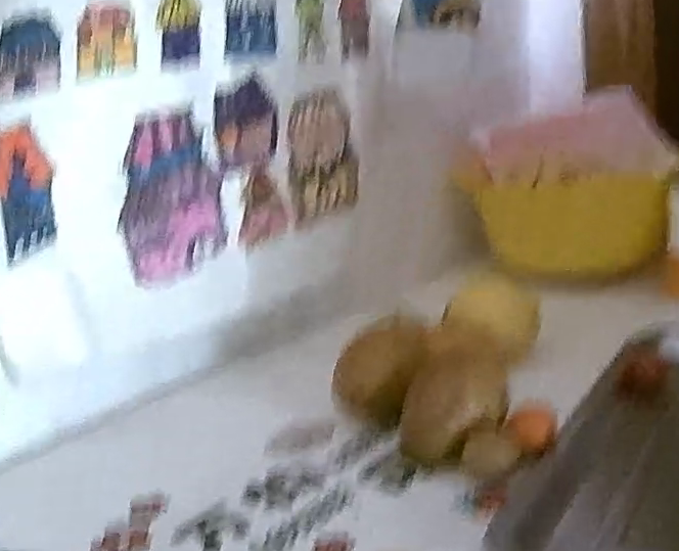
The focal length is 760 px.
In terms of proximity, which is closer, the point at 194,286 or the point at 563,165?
the point at 194,286

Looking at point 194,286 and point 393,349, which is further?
point 194,286

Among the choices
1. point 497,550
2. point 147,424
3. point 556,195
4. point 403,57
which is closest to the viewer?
point 497,550

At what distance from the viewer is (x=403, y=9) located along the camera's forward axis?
0.645 m

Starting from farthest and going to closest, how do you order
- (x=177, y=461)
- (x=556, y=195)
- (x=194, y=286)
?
(x=556, y=195) > (x=194, y=286) > (x=177, y=461)

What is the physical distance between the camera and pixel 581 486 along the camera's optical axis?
0.348 meters

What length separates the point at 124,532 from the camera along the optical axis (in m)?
0.353

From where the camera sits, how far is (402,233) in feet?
2.227

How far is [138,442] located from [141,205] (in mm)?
149

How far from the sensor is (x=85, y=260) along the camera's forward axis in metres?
0.463

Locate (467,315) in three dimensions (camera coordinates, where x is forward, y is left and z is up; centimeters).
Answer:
(49.6, -8.3, -2.6)

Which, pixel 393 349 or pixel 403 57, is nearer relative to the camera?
pixel 393 349

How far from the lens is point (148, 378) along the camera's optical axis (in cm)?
50.9

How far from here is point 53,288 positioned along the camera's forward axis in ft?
1.474

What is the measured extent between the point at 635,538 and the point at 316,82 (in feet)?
1.349

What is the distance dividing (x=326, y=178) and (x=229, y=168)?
9.8cm

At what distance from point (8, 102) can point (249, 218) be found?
192 mm

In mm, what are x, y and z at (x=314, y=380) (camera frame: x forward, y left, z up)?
(510, 17, -70)

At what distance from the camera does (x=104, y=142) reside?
1.508 ft

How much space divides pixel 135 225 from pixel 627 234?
38.8 cm

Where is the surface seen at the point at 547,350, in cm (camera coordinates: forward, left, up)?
(51.9, -14.4, -5.0)

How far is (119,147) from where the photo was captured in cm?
46.6

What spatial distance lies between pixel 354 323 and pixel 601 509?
0.309 m
